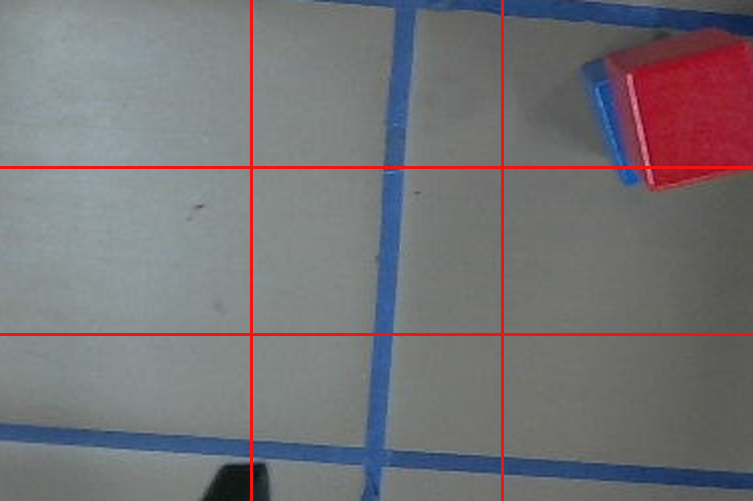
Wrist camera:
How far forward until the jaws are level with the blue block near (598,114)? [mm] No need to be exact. 254
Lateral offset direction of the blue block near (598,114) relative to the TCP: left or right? right
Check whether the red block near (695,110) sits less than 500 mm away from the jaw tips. Yes.
